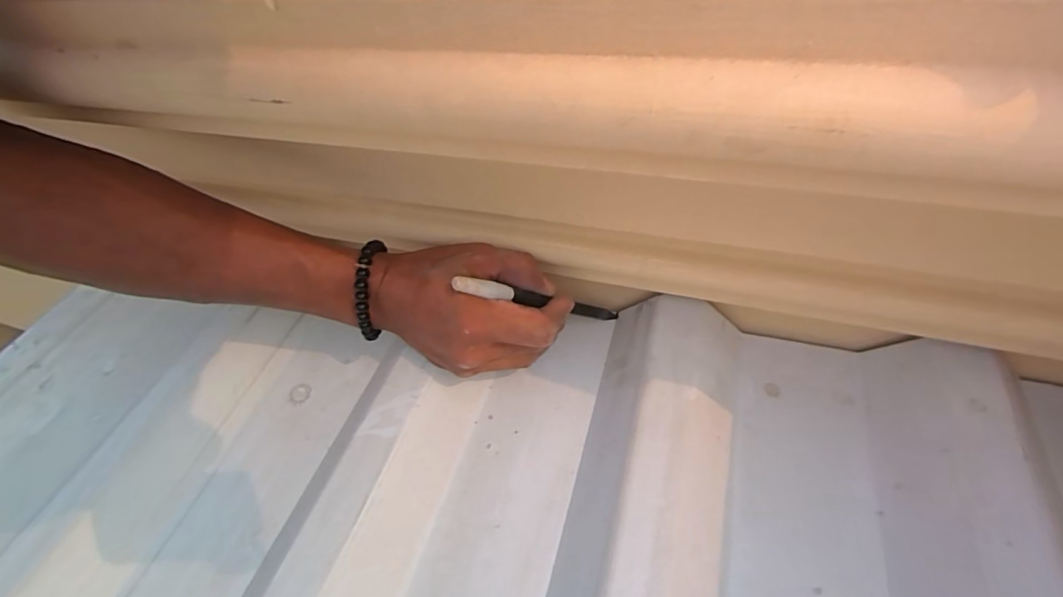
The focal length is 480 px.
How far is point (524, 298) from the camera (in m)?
0.317
